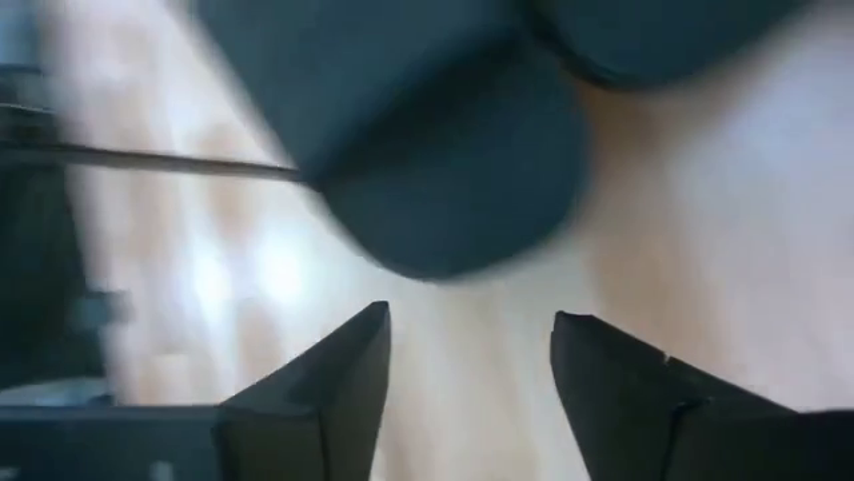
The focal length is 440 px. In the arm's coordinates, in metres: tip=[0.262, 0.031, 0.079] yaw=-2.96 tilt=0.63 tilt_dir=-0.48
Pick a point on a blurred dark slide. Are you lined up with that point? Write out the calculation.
Blurred dark slide: pixel (427, 147)
Where the gripper would land, going straight down: (556, 287)
Error right in the picture ≈ -0.025 m
Error up in the picture ≈ 0.049 m
Picture right, in the arm's axes = (cos(yaw), sin(yaw)) = (cos(-2.96), sin(-2.96)) = (-0.984, -0.181)
Picture up, in the arm's axes = (-sin(yaw), cos(yaw)) = (0.181, -0.984)
Move = error right × picture right + error up × picture up = -0.025 × (-0.984, -0.181) + 0.049 × (0.181, -0.984) = (0.033, -0.044) m
Target = tip + move = (0.262, 0.031) + (0.033, -0.044) = (0.295, -0.013) m
Length of the move = √(0.033² + (-0.044)²) = 0.055 m
Lined up (within 0.02 m)? 0.055 ≥ 0.02, so no
